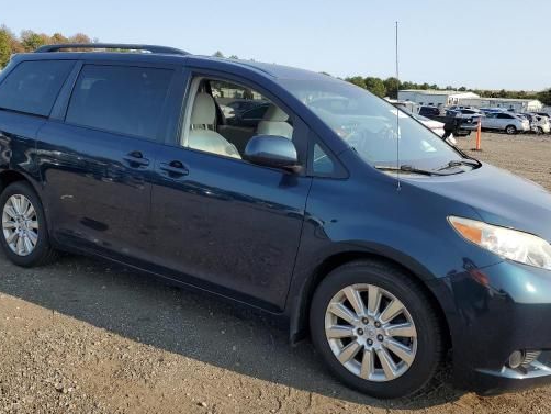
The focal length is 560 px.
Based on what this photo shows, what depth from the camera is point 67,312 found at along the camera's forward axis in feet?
13.6

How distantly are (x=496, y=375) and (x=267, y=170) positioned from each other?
5.65 feet

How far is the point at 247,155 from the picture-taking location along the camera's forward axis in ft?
11.2

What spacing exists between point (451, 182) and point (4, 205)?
384 centimetres

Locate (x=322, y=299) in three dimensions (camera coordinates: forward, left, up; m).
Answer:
(3.27, -0.27, -0.54)

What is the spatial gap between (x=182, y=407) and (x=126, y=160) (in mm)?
1847

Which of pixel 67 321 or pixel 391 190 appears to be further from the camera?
pixel 67 321

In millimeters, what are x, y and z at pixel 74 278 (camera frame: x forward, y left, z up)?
(4820, 1714, -607)

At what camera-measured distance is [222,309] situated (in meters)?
4.32

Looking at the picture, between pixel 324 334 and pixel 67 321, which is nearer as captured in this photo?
pixel 324 334

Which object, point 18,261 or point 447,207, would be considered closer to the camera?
point 447,207

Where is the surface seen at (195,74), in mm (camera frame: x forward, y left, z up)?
(4015, 568, 949)

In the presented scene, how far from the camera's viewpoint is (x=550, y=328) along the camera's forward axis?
283 cm

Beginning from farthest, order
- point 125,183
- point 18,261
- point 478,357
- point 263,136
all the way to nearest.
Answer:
point 18,261 > point 125,183 > point 263,136 > point 478,357

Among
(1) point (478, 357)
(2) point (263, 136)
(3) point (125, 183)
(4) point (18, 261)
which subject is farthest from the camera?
(4) point (18, 261)

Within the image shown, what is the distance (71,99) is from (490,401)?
380cm

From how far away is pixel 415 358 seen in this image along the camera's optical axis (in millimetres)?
2994

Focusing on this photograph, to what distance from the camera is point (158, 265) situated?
13.1ft

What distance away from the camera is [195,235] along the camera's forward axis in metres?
3.74

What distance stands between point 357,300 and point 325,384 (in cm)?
57

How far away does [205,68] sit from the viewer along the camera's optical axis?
4.00 m

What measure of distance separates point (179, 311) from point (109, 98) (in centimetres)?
174

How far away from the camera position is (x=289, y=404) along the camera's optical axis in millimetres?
3093
